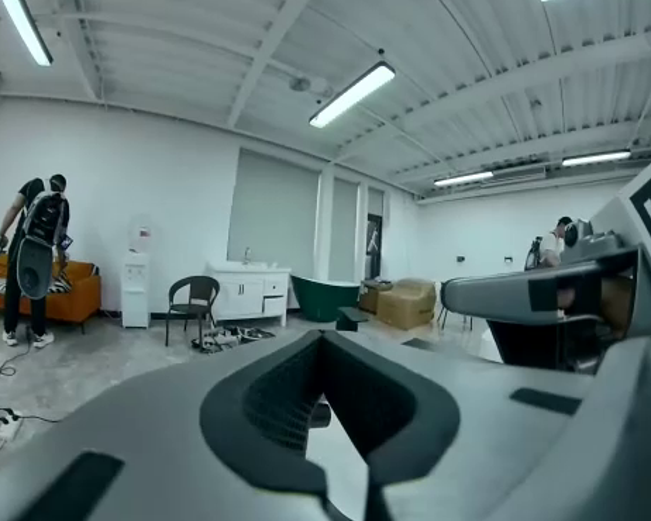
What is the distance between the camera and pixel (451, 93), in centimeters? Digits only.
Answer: 176.0
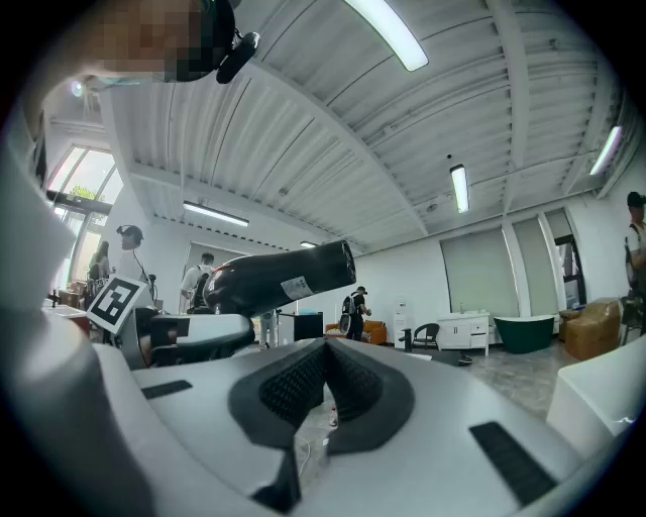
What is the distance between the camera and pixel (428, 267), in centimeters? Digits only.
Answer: 334.5
